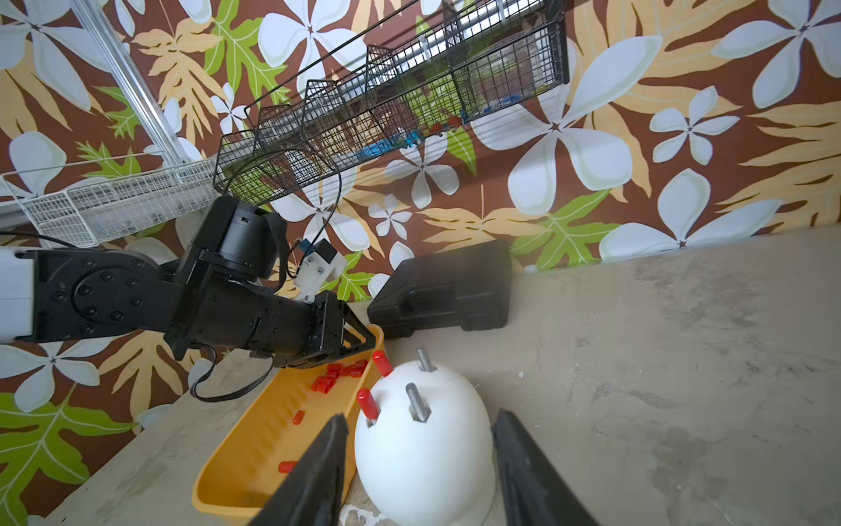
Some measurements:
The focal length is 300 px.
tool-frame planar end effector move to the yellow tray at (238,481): 0.21 metres left, 0.27 metres down
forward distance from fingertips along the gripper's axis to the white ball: 0.06 metres
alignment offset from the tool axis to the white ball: 0.00 metres right, 0.12 metres down
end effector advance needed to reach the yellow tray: 0.13 metres
